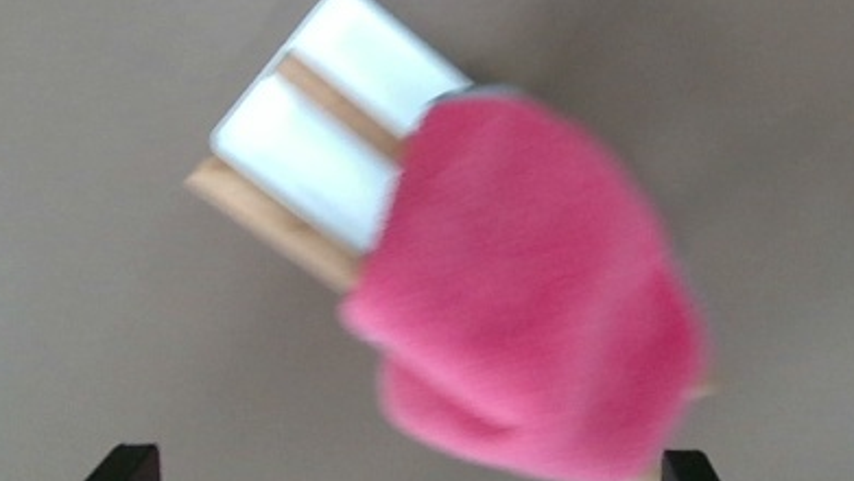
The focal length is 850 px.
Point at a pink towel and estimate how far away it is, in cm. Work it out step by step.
Position in the image: (529, 311)
Opposite edges: (473, 460), (600, 144)
Apparent size = sqrt((600 - 473)^2 + (460 - 144)^2) = 341 px
Actual size: about 13.9 cm
Distance = focal length * actual size / apparent size = 850 * 13.9 / 341 = 34.6 cm
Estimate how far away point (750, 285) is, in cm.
47.7
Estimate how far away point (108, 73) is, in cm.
40.7
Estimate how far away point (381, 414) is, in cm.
47.7
